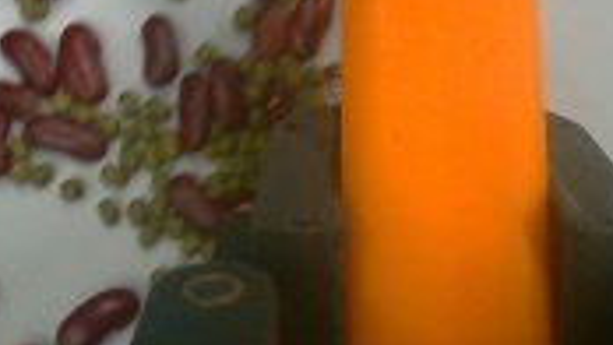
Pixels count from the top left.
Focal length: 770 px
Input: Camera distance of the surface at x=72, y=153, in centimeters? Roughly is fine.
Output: 16
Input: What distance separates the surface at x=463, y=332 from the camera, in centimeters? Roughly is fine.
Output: 7
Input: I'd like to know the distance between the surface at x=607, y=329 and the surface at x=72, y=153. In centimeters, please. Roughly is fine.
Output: 11
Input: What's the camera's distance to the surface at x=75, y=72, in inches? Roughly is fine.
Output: 6
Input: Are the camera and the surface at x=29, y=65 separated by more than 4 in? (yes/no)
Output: yes
